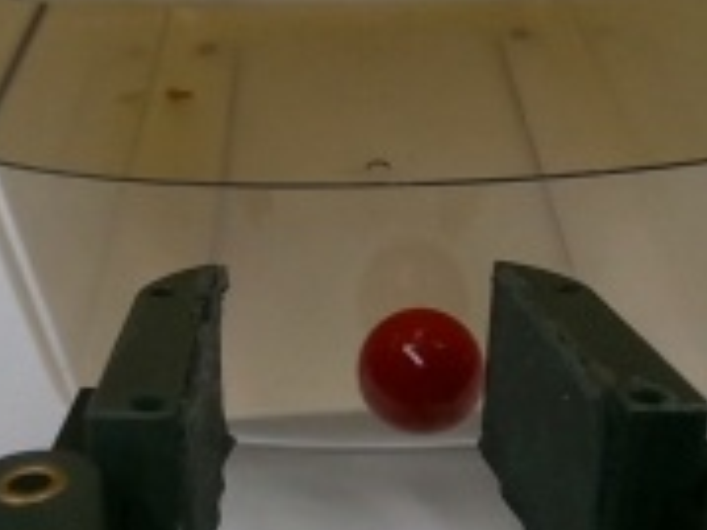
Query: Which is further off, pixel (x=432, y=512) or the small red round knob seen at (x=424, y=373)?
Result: pixel (x=432, y=512)
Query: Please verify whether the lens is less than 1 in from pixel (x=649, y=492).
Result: no
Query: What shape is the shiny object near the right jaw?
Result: It is round, like a ball.
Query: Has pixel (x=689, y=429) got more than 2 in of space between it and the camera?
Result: yes
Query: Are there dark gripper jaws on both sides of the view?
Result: Yes, on both sides.
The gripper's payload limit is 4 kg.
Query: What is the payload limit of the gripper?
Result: The gripper's payload limit is 4 kg.
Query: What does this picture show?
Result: A shiny red ball-like object sits between two dark gripper jaws, in front of a pale, see-through-looking surface with wood-like tones behind it.
